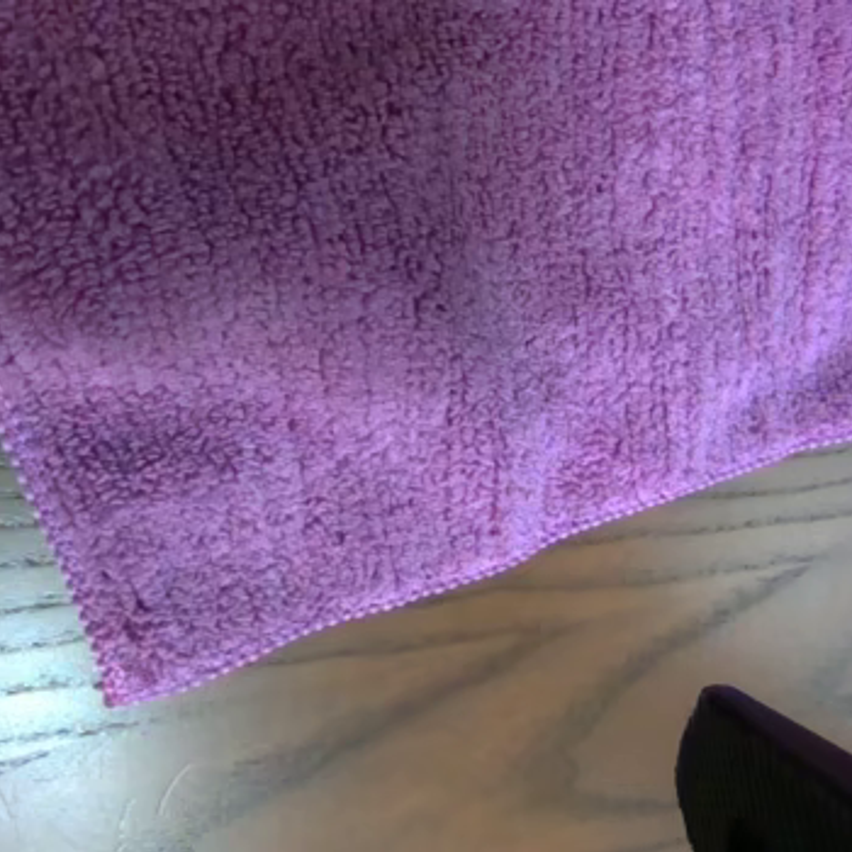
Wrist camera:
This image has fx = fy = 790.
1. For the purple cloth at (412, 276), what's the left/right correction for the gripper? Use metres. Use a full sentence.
The TCP must translate sideways to align with the purple cloth at (412, 276), by 0.02 metres to the right.
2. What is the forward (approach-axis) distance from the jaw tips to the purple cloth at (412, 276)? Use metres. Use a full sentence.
The approach depth from the fingertips to the purple cloth at (412, 276) is about 0.07 metres.
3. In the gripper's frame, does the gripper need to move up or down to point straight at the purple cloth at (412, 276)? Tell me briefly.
The gripper should go up.
